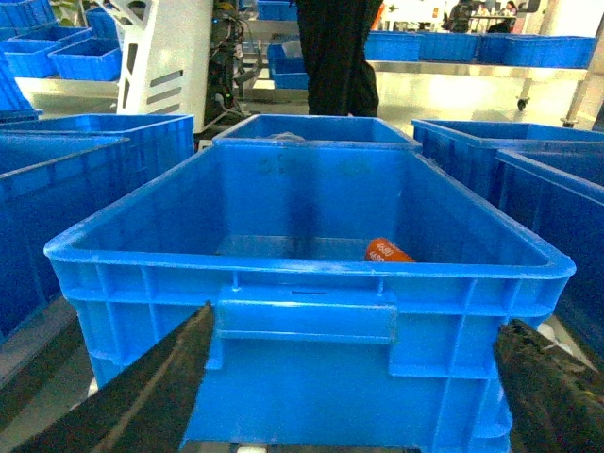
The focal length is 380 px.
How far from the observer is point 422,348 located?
0.238 meters

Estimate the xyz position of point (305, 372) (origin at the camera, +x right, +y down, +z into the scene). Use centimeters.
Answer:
(-0.2, 9.0, 24.8)

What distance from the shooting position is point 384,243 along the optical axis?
1.758 feet

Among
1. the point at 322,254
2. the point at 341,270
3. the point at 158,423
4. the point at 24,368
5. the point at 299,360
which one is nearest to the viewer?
the point at 158,423

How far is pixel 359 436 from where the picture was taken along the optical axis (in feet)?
0.898

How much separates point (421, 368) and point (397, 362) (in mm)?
15

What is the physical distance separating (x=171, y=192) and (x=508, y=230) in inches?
12.61

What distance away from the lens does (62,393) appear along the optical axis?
13.77 inches

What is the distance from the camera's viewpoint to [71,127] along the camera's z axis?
0.986 m

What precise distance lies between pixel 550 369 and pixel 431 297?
0.473ft

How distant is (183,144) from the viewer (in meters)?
0.972

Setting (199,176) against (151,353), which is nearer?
(151,353)

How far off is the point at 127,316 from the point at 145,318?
0.011 meters

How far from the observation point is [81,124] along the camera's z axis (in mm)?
1026

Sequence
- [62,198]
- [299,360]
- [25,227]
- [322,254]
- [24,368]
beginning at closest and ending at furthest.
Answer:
1. [299,360]
2. [24,368]
3. [25,227]
4. [62,198]
5. [322,254]

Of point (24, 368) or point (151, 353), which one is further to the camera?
point (24, 368)

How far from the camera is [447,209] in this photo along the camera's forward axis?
0.407 m

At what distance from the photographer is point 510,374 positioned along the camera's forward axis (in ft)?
0.306

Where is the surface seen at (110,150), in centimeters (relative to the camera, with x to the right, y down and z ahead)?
(-30.7, -13.3, 58.8)

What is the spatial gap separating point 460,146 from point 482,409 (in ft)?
1.883

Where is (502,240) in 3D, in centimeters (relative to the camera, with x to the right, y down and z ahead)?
(14.9, 0.4, 29.0)

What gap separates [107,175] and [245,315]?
18.77 inches

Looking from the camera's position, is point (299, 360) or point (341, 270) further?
point (299, 360)
